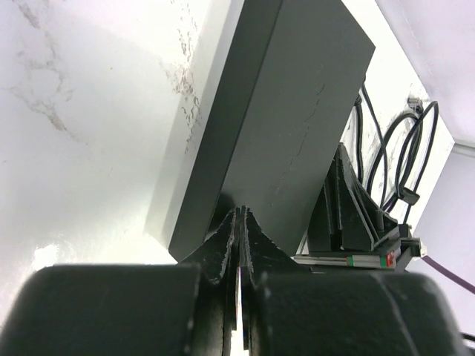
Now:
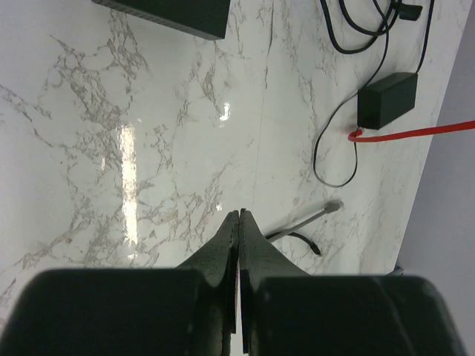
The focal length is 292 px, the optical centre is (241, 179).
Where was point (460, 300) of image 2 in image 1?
out of view
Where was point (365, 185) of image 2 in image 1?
hidden
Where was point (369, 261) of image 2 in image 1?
out of view
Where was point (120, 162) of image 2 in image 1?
out of view
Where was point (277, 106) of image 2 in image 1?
hidden
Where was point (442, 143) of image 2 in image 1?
hidden
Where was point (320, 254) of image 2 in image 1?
out of view
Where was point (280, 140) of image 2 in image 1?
hidden
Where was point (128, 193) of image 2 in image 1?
out of view
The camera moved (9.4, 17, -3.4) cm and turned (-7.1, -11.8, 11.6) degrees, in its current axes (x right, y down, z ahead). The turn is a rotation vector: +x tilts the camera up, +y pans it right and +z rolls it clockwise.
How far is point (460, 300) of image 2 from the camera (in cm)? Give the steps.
In image 1: out of view, so can't triangulate
Depth ≈ 71.5 cm
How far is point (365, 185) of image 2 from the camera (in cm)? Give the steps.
In image 1: hidden, so can't triangulate
Depth ≈ 52.8 cm
